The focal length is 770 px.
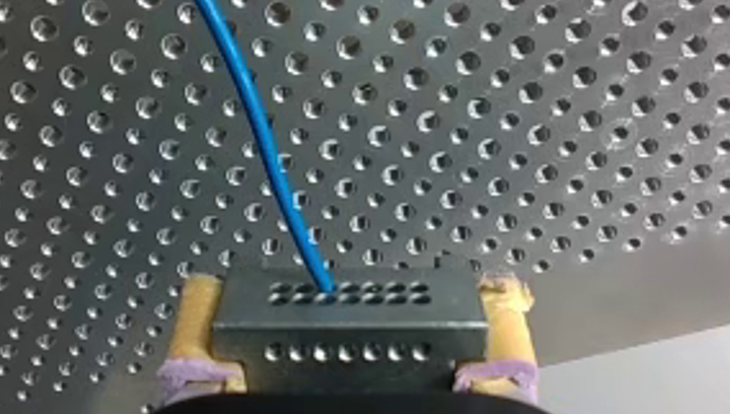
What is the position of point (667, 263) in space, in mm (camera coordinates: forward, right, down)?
(354, 136, 25)

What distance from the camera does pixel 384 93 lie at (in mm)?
292

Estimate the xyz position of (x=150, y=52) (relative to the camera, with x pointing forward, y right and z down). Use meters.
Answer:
(0.276, -0.077, -0.056)

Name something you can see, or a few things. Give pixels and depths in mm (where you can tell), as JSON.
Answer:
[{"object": "perforated table", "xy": [595, 93], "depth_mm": 299}, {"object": "dark connector block", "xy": [348, 325]}, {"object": "blue cable", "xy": [240, 68]}]

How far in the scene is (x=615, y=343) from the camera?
1.264 feet

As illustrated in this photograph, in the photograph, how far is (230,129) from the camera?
0.297m

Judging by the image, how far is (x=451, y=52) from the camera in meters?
0.283

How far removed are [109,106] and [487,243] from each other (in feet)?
0.554

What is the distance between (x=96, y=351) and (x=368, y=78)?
7.47 inches

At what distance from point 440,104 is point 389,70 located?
25mm

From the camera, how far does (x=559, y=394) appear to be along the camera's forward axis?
0.411 m

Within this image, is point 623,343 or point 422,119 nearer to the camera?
point 422,119

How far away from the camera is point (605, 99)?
301 mm

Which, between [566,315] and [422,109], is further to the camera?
[566,315]

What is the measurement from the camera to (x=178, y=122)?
0.296 m

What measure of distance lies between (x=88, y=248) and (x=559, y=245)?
206 millimetres

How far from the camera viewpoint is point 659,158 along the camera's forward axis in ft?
1.043
